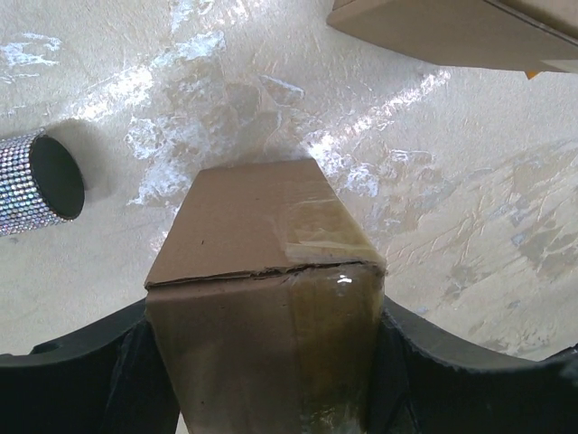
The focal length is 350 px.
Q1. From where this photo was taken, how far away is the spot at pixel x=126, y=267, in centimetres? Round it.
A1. 20 centimetres

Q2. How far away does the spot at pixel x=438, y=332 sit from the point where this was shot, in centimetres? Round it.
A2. 8 centimetres

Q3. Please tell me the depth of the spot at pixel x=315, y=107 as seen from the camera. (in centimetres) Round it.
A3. 17 centimetres

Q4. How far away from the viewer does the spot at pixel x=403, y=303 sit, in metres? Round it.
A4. 0.23 metres

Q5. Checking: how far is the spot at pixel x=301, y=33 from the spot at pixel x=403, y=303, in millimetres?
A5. 172 millimetres

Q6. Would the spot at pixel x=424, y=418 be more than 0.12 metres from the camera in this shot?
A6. no

